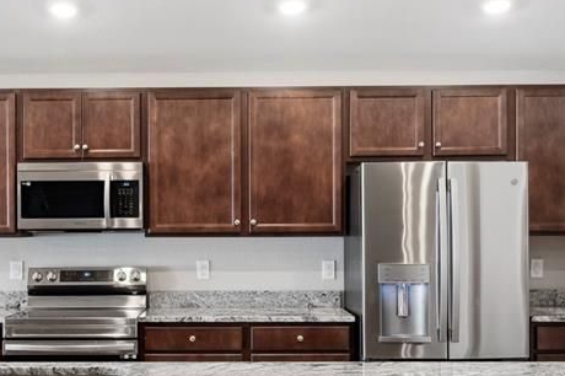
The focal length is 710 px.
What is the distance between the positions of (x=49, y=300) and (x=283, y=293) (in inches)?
58.0

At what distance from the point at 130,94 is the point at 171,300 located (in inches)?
51.9

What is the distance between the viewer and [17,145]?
161 inches

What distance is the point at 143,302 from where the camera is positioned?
4372 mm

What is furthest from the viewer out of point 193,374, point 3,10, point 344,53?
point 344,53

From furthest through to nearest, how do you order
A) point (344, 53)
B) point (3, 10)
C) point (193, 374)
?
point (344, 53) > point (3, 10) > point (193, 374)

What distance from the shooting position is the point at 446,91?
14.2 ft

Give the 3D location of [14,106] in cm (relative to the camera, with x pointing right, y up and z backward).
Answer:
(-159, 48, -411)

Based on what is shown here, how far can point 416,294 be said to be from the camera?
3.88 meters

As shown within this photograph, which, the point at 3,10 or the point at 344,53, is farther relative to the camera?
the point at 344,53

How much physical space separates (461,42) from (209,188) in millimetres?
1693

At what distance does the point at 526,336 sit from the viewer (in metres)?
3.92

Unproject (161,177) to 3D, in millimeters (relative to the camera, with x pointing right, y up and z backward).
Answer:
(-717, 59, -4160)

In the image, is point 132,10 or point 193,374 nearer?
point 193,374

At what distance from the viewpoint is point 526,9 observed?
4048 mm

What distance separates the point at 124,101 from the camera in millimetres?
4174

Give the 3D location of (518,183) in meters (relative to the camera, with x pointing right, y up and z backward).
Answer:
(1.24, 0.01, -3.96)

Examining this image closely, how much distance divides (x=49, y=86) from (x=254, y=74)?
1.31m

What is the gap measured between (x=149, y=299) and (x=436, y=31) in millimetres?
2342

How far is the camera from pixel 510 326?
154 inches

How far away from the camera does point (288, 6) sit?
3898mm

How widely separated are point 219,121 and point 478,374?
241 cm
